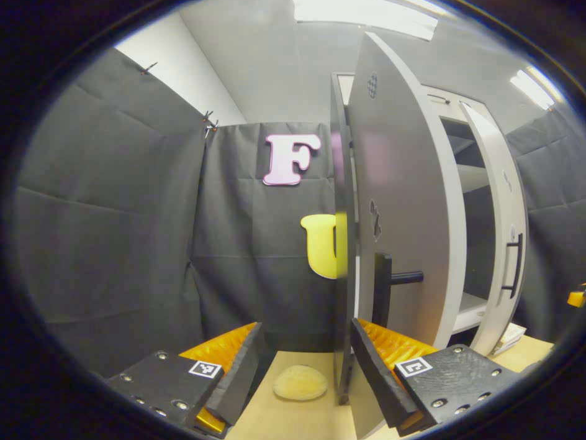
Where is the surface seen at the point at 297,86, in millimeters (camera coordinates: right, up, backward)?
(11, 1865, -1920)

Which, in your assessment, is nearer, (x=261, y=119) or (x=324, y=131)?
(x=324, y=131)

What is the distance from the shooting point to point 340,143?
1.254 ft

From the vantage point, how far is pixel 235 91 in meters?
1.97

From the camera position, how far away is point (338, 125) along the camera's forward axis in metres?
0.41

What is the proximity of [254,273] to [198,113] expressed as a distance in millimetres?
1029

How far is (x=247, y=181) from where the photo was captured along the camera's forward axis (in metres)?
0.92

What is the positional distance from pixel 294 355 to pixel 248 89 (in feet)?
9.60

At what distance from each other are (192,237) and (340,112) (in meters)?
0.81

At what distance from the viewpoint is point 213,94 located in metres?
1.61

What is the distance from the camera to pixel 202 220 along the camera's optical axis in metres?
0.85

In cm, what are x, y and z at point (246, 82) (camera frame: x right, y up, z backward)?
(-60.9, 188.9, -181.5)

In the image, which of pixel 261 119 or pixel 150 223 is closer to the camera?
pixel 150 223

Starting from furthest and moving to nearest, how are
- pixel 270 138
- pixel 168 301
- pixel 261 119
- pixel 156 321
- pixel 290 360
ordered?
1. pixel 261 119
2. pixel 270 138
3. pixel 290 360
4. pixel 168 301
5. pixel 156 321

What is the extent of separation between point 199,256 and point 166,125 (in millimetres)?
699

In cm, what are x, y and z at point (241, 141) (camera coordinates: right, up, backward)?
(-28.4, 48.3, -97.9)

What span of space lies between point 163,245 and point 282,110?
2629 millimetres

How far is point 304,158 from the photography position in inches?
37.50

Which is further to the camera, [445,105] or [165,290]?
[165,290]

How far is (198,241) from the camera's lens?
827 millimetres

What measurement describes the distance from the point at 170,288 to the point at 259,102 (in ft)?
8.73

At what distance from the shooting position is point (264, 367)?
2.416 feet

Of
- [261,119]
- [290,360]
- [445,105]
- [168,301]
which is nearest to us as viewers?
[445,105]
